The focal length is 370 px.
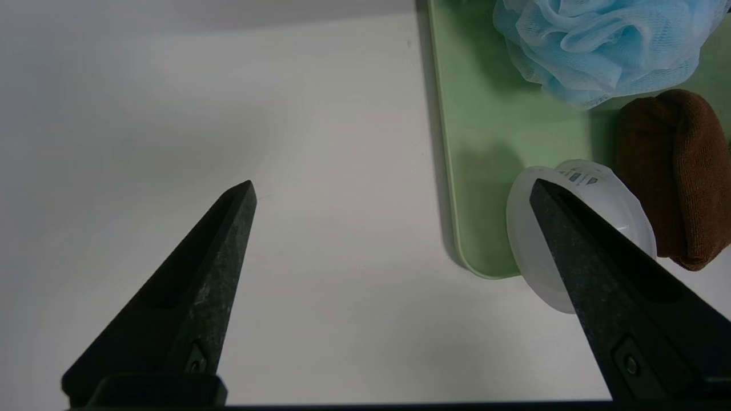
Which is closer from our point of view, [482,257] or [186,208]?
[186,208]

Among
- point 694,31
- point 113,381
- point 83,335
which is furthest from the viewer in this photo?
point 83,335

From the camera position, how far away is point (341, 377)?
0.31 meters

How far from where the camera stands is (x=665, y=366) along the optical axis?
66mm

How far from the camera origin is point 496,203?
31.8 centimetres

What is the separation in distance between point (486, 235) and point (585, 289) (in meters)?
0.23

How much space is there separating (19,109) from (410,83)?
0.978 feet

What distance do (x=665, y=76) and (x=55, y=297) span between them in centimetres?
46.6

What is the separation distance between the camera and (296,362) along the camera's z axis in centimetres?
30.4

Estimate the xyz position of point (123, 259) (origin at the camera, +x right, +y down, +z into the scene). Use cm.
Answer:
(-18.6, 4.4, 28.5)

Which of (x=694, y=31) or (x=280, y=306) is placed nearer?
(x=694, y=31)

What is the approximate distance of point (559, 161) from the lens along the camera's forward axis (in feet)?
1.06

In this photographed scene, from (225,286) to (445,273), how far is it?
249mm

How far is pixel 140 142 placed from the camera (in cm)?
28.2

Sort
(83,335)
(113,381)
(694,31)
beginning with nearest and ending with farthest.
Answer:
1. (113,381)
2. (694,31)
3. (83,335)

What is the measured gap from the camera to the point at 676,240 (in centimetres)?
28.3

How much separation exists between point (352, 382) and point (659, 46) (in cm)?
32.3

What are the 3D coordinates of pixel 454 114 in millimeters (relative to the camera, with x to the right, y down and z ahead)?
(78, -74, 309)

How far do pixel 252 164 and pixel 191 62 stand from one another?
90mm

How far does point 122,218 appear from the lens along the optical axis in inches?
11.14

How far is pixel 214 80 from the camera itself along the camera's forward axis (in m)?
0.29

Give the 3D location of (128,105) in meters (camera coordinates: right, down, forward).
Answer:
(-0.178, -0.075, 0.279)

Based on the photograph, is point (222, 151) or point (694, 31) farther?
point (222, 151)
